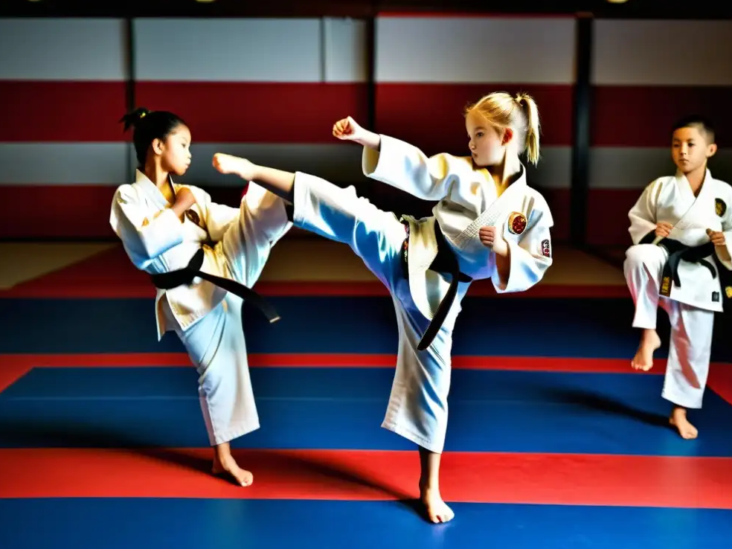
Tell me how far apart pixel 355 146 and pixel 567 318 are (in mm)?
4265

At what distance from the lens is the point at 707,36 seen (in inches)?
317

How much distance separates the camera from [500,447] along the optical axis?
2724 mm

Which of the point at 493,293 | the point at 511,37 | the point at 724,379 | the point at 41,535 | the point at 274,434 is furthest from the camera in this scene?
the point at 511,37

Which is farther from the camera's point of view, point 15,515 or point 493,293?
point 493,293

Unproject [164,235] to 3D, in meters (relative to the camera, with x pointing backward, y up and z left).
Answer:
(-2.11, 0.11, 0.58)

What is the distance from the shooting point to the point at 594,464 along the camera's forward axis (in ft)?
8.48

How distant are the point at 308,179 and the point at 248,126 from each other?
677 cm

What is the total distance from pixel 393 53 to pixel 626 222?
10.8ft

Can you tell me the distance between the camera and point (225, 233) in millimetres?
2411

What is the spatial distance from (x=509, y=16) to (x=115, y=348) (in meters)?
6.03

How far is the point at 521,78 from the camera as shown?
823 centimetres

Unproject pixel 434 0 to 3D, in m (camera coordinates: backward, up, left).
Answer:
(-8.15, 3.04, -0.76)

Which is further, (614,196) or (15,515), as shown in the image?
(614,196)

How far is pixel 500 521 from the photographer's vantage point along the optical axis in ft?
7.08

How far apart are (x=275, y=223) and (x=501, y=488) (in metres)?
1.12

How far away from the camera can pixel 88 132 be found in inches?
333

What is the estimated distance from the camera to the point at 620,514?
2215 millimetres

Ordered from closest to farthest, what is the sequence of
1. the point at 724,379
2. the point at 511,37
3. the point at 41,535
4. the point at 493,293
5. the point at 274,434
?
the point at 41,535 < the point at 274,434 < the point at 724,379 < the point at 493,293 < the point at 511,37

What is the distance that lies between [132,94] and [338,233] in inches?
282

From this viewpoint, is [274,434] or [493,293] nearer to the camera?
[274,434]

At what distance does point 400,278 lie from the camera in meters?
2.20

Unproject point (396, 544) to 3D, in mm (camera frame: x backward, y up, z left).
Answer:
(-2025, -743, -85)
